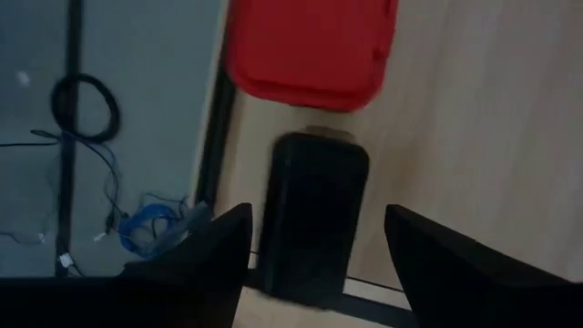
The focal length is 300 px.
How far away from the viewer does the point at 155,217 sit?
1.247 m

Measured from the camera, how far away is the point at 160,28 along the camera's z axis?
1.144m

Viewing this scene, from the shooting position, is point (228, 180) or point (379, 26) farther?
point (228, 180)

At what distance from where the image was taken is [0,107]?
4.297 ft

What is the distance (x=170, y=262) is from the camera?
6.4cm

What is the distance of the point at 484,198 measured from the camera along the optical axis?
0.301 meters

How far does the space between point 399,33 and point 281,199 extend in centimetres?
26.2

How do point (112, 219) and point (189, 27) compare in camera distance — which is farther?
point (112, 219)

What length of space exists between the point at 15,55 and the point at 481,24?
68.04 inches

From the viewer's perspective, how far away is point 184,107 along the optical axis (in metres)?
1.180

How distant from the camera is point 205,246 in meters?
0.072

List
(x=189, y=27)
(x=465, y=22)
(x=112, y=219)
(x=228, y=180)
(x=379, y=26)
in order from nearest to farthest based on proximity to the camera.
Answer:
(x=379, y=26) → (x=465, y=22) → (x=228, y=180) → (x=189, y=27) → (x=112, y=219)

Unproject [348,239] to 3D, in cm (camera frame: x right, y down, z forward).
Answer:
(1.8, 2.4, 10.0)

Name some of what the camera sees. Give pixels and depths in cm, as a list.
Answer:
- red tin (310, 46): 8.3 cm
- dark tin (314, 183): 9.8 cm

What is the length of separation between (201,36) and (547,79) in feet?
3.672

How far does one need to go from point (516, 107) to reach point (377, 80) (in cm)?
27.7

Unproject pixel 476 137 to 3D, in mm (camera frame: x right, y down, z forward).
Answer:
(183, -30, 293)

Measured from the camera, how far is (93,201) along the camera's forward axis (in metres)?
1.306
